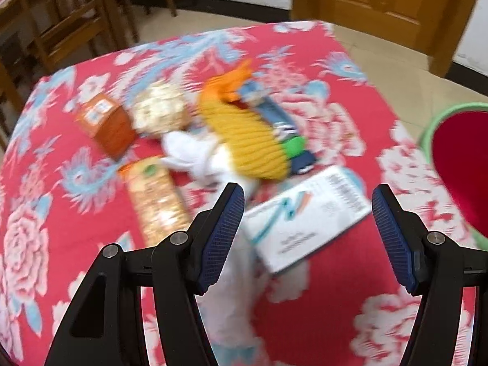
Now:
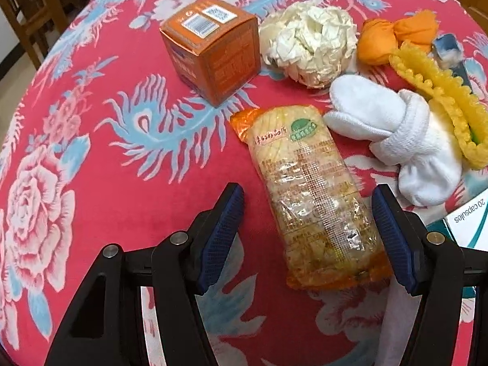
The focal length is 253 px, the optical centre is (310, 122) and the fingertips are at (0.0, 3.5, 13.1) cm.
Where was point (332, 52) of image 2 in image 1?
[165, 118]
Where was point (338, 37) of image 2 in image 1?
[168, 107]
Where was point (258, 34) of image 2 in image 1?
[129, 113]
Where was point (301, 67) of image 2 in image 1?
[150, 131]
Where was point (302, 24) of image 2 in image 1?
[151, 101]
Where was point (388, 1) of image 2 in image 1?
[246, 48]
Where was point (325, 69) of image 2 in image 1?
[165, 129]
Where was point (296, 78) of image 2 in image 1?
[155, 137]
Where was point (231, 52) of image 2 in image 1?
[115, 129]
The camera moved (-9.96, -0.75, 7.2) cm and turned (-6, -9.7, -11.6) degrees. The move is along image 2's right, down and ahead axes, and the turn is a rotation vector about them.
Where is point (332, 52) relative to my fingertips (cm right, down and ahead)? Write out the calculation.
Same point in image 1: (165, 118)
Lens distortion: too large to triangulate
Estimated depth ≈ 14.1 cm
Right of the camera = (x - centre x) × depth / focal length = (332 - 310) × 14.1 / 253 = 1.2 cm
Down from the camera = (y - centre y) × depth / focal length = (52 - 122) × 14.1 / 253 = -3.9 cm
From the fingertips = (right, down, depth) - fingertips = (1.2, -3.9, 14.1) - (0.0, 3.5, 13.1) = (1.2, -7.4, 1.0) cm
Between the fingers? no
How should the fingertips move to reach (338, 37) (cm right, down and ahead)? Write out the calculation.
Same point in image 1: (168, 107)
Lens distortion: too large to triangulate
Estimated depth ≈ 14.0 cm
Right of the camera ≈ 1.6 cm
Down from the camera ≈ -4.9 cm
From the fingertips = (right, down, depth) - fingertips = (1.6, -4.9, 14.0) - (0.0, 3.5, 13.1) = (1.6, -8.4, 0.9) cm
Between the fingers? no
